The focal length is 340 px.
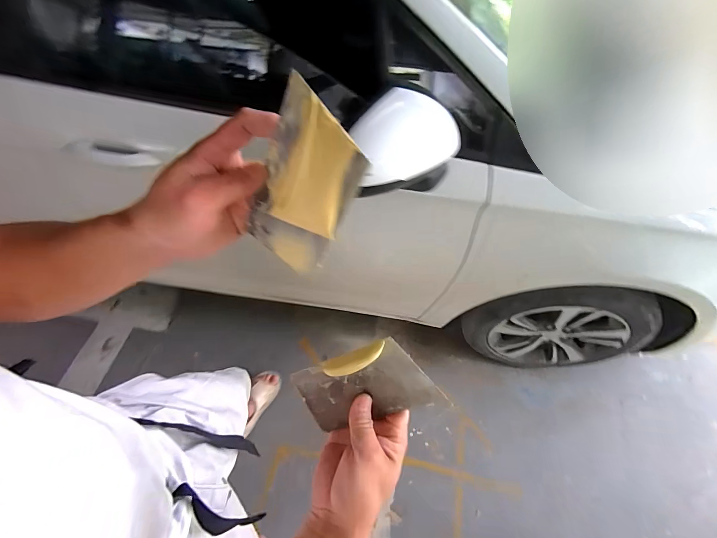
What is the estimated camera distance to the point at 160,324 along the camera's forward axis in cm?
167.0

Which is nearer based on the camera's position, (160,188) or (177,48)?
(160,188)

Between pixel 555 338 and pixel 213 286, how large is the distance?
4.477 ft

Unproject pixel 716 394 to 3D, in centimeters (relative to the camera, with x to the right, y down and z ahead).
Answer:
(157.4, 55.3, 148.4)

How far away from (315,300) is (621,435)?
1.40 metres

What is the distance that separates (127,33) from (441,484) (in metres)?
2.43

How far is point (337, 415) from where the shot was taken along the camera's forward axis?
347 mm

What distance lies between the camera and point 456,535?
117.4 centimetres

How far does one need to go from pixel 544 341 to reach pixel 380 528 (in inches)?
36.03

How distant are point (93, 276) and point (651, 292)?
120.7 centimetres

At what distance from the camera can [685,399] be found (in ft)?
4.85

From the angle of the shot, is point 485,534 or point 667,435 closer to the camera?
point 485,534

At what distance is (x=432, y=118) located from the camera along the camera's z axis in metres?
0.66

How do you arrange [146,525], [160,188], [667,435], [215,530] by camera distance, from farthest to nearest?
[667,435] → [215,530] → [146,525] → [160,188]

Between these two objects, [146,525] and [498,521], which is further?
[498,521]

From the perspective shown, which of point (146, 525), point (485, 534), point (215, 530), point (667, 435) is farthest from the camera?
point (667, 435)

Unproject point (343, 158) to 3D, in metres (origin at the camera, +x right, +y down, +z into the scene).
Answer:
(-0.010, -0.072, 0.220)

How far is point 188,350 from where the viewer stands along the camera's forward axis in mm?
1567

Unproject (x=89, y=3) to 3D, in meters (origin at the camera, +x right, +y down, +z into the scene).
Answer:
(-1.251, -1.235, 1.570)

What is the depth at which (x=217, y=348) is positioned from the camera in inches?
62.13

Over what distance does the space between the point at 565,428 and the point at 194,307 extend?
1.80 metres

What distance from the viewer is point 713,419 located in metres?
1.43

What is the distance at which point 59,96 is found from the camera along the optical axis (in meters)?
0.86
